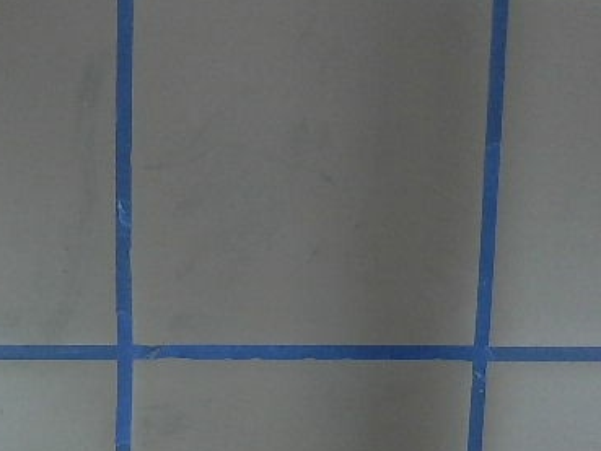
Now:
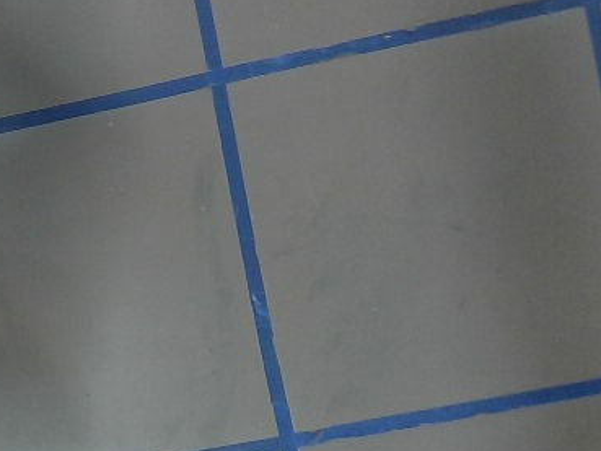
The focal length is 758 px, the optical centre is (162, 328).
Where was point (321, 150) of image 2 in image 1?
[214, 70]
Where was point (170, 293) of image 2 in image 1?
[36, 183]
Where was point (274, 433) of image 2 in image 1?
[113, 342]
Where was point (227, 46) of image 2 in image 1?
out of view
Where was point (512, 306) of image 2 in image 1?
[359, 264]
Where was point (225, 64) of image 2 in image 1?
out of view
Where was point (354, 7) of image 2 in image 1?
out of view
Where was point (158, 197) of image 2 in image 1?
[42, 81]
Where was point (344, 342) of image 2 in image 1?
[197, 267]
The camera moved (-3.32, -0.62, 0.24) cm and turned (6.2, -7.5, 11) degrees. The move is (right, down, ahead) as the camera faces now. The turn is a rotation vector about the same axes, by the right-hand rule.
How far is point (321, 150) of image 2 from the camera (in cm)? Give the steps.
Same point in image 1: (214, 70)
Lens distortion: small
Without the rotation = (214, 70) rotated by (-6.2, 7.5, -11) degrees = (269, 141)
Shift in x = 269 - 321 = -52 px
Pixels from centre = 269 - 162 = 107 px
Depth = (focal length * move right - pixels from centre * move ahead) / shift = (758 * (-3.32) - 107 * 0.24) / (-52) = (-2516.56 - 25.68) / (-52) = -2542.24 / (-52) = 48.9 cm
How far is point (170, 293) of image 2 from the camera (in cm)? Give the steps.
Same point in image 1: (36, 183)
Lens distortion: small
Without the rotation = (36, 183) rotated by (-6.2, 7.5, -11) degrees = (120, 284)
Shift in x = 120 - 170 = -50 px
Pixels from centre = 120 - 162 = -42 px
Depth = (focal length * move right - pixels from centre * move ahead) / shift = (758 * (-3.32) - (-42) * 0.24) / (-50) = (-2516.56 - (-10.08)) / (-50) = -2506.48 / (-50) = 50.1 cm
